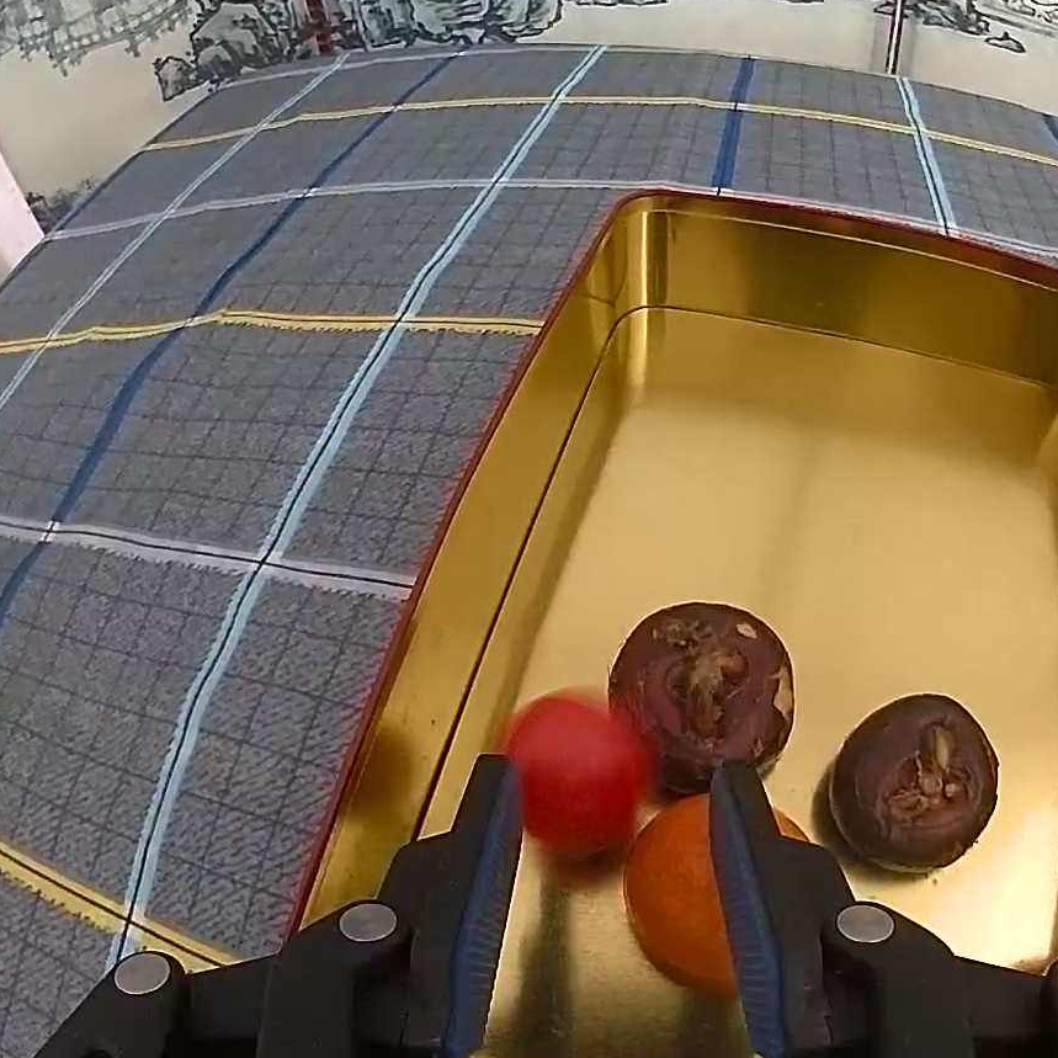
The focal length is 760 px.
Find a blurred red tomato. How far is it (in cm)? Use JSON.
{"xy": [578, 767], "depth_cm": 14.0}
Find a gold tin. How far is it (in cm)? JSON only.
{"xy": [855, 291], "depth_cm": 22.4}
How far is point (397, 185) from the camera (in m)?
0.323
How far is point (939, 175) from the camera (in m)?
0.317
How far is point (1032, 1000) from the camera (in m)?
0.064
